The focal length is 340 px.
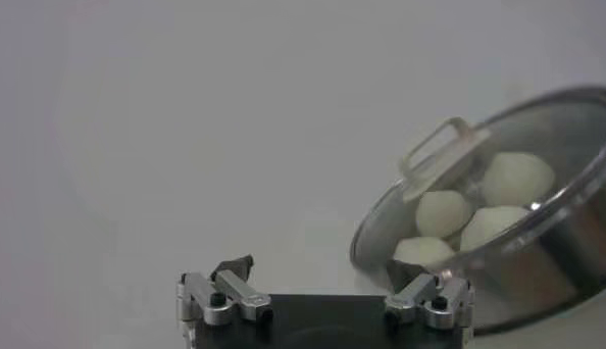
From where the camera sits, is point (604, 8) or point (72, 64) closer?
point (72, 64)

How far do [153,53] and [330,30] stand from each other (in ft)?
1.091

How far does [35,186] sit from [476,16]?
90.7 cm

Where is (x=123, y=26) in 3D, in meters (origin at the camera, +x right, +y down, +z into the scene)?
(-0.322, -0.266, 0.607)

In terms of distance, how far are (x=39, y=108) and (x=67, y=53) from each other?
111 millimetres

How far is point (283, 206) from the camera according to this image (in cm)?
65.1

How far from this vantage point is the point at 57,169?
61.1 cm

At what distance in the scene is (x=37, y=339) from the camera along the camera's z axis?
0.619 metres

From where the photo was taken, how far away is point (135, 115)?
61.8 centimetres

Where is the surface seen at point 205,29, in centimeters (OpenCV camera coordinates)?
(-17.9, -26.6, 62.0)

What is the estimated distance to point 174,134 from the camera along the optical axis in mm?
627

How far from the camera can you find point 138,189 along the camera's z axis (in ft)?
2.052

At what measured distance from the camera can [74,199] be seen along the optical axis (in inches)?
24.25

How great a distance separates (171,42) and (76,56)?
0.169m

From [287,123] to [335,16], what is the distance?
0.229 metres

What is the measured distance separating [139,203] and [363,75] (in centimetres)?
49.0

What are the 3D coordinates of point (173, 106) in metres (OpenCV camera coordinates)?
(-0.238, -0.125, 0.623)

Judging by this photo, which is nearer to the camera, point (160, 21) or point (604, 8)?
point (160, 21)

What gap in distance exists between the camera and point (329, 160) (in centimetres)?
65.3

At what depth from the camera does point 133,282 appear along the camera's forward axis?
2.065ft
